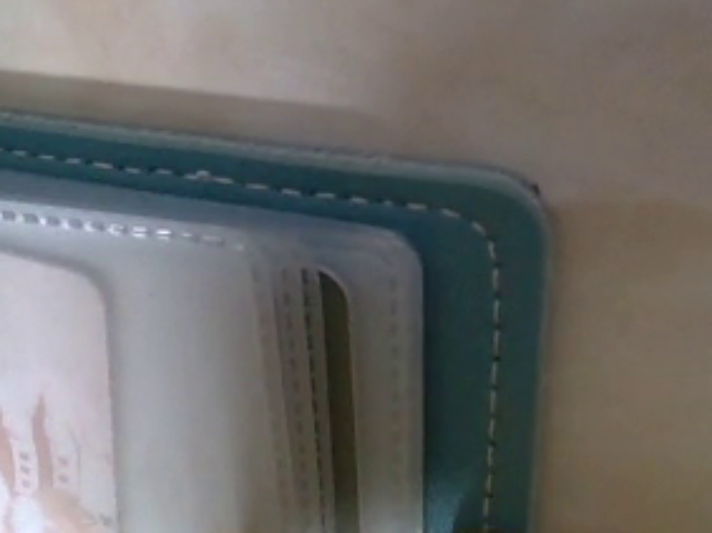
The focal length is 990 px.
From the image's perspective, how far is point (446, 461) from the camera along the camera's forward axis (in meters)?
0.09

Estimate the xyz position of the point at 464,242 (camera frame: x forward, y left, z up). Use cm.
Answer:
(7.8, -0.9, 0.2)

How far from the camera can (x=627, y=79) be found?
0.07m

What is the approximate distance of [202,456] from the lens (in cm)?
8.8

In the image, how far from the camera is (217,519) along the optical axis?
9.1 centimetres

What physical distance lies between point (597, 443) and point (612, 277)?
0.054 ft

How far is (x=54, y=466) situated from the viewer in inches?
3.77

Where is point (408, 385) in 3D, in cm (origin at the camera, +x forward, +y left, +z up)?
(8.2, -0.4, -1.0)

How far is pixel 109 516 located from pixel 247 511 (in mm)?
15

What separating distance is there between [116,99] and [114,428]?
0.098ft

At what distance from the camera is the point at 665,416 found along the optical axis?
0.08 metres

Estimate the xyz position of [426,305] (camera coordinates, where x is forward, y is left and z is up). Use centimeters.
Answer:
(8.0, -0.6, -0.3)

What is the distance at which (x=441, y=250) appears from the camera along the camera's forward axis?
79mm

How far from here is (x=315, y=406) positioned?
0.274 ft

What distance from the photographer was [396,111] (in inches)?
3.06
